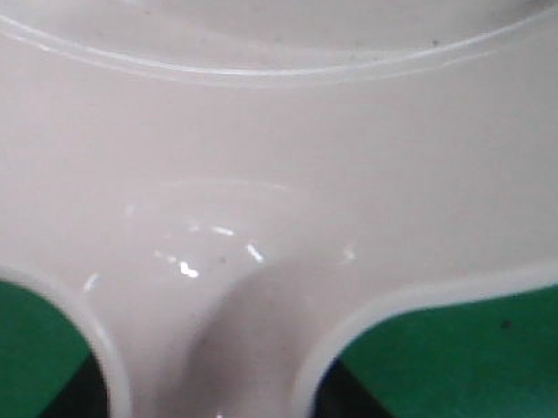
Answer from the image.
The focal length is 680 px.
- I'd like to know the distance between point [325, 217] and point [549, 100]. Give it in inches.
- 1.6 inches.
- Could you estimate how far point [322, 333] is from the camera? Give it in inches.
- 4.4 inches.
- What's the length of the vector from point [34, 252] to point [25, 162]? Give it in inches.
- 0.6 inches.
- How much distance separates the camera from point [25, 162]? Give it in inches.
- 4.4 inches.
- Tell me the distance from the viewpoint to point [325, 217]. Give it in inches.
- 4.5 inches.
- How much distance lies between point [204, 206] and point [8, 121], point to point? Give it in inches.
- 1.4 inches.
